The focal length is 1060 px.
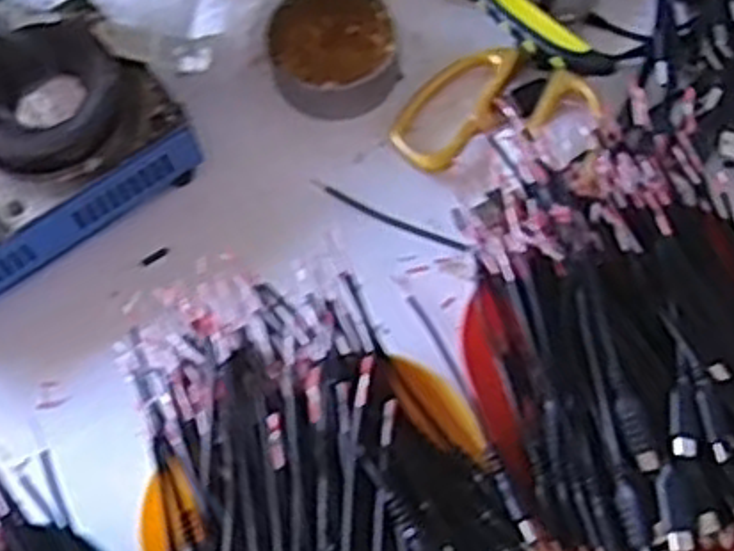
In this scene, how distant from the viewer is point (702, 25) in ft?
1.594

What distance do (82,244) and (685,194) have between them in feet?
0.883

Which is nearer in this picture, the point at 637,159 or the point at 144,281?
the point at 637,159

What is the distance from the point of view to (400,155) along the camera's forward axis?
493 millimetres

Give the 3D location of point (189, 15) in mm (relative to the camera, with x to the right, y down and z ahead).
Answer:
(-82, -120, 484)

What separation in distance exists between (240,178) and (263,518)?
0.176 meters

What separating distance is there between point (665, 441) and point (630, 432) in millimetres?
13

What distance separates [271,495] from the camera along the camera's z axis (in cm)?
38.8

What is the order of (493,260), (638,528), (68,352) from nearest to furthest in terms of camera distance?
(638,528), (493,260), (68,352)

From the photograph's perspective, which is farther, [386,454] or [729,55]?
[729,55]

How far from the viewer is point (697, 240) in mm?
426

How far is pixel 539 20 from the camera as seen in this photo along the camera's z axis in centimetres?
49.5

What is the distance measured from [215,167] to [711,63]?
23.7cm

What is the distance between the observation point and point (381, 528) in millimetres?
379

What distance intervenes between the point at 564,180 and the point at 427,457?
0.422 ft

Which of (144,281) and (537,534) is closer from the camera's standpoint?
(537,534)

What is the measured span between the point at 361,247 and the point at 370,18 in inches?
4.59

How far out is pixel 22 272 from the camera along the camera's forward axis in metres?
0.468

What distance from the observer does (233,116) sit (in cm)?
51.3

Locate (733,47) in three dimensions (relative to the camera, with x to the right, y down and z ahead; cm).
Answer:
(16.8, -10.5, 47.7)

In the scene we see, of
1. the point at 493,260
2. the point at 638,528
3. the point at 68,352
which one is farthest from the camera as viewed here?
the point at 68,352

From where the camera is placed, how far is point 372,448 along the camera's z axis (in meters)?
0.394

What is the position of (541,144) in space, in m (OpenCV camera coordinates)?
(0.073, -0.055, 0.443)
